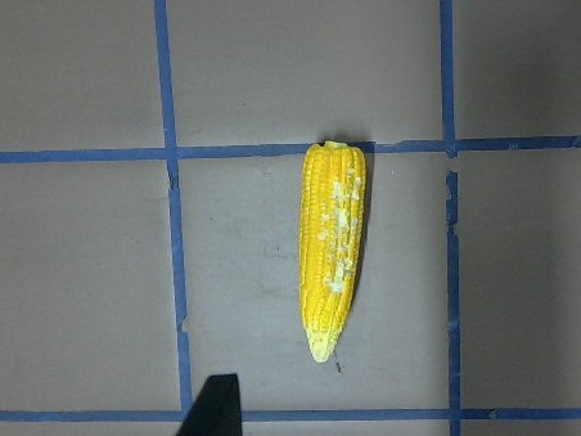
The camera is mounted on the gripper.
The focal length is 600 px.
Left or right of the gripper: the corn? left
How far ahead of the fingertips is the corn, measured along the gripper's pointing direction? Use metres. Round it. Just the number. 0.30
